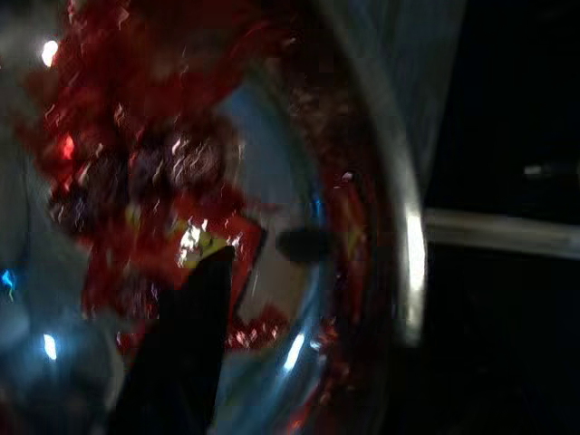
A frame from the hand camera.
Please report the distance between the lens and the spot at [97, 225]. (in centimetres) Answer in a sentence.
Along the camera's viewing axis, the spot at [97, 225] is 13.7 cm out.

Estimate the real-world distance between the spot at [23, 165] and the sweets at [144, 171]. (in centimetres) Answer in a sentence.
From the spot at [23, 165] to the sweets at [144, 171] it is 4.8 cm.

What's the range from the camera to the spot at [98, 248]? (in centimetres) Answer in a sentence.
The distance from the camera to the spot at [98, 248] comes out to 14.0 cm.

